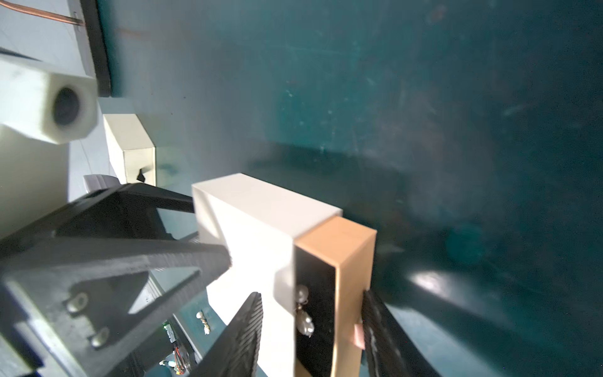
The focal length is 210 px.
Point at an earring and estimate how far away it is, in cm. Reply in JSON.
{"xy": [304, 325], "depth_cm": 9.0}
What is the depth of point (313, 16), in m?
0.101
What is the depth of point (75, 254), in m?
0.093
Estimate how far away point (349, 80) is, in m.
0.095
